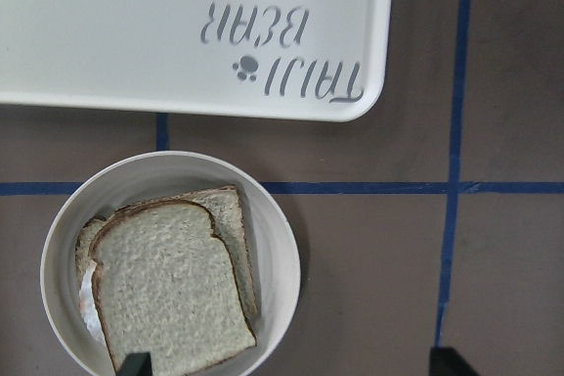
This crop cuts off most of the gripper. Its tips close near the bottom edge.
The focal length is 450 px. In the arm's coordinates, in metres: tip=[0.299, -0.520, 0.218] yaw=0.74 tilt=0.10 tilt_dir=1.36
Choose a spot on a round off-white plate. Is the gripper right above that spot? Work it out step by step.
Round off-white plate: pixel (159, 173)
Spot straight below the gripper: (250, 253)
Gap right in the image ≈ -0.069 m
Gap up in the image ≈ 0.066 m
Image right, in the arm's axes = (cos(yaw), sin(yaw)) = (cos(0.74), sin(0.74)) = (0.738, 0.674)
Image up, in the arm's axes = (-sin(yaw), cos(yaw)) = (-0.674, 0.738)
Move = gap right · image right + gap up · image up = -0.069 · (0.738, 0.674) + 0.066 · (-0.674, 0.738) = (-0.095, 0.002) m
New position = tip + move = (0.299, -0.520) + (-0.095, 0.002) = (0.204, -0.518) m
Distance to move = √((-0.095)² + 0.002²) = 0.095 m
Lined up (within 0.02 m)? 0.095 ≥ 0.02, so no
